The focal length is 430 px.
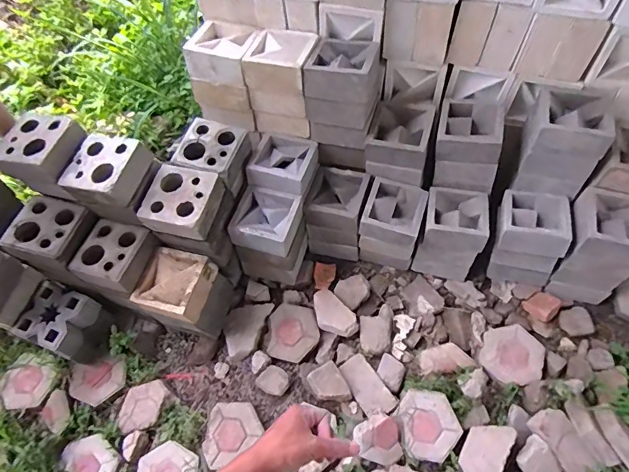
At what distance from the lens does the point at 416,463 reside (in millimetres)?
1336

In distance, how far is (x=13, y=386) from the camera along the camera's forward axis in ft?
4.727

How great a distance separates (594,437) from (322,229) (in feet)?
3.538

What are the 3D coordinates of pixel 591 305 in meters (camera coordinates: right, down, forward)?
(1.007, 0.253, 1.567)

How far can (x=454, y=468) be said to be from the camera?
4.370 ft

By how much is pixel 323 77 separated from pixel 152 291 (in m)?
0.825

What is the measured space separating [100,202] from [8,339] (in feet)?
2.231

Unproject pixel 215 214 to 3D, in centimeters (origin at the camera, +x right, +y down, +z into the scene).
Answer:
(-31.0, -6.8, 135.8)

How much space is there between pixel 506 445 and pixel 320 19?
1.428 meters

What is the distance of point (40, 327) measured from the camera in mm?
1381

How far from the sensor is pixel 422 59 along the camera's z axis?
140.6 cm

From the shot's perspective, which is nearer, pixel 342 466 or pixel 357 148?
pixel 342 466

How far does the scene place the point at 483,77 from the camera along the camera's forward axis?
4.647 ft

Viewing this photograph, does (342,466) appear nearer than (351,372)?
Yes

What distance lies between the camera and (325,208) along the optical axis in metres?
1.519

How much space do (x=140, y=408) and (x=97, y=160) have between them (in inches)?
31.84

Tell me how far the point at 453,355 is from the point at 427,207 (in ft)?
1.708

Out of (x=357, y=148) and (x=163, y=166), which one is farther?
(x=357, y=148)

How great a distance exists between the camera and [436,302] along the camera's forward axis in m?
1.620

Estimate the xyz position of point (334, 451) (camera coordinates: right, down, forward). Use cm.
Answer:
(2.4, 25.6, 51.3)

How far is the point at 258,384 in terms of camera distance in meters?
1.464
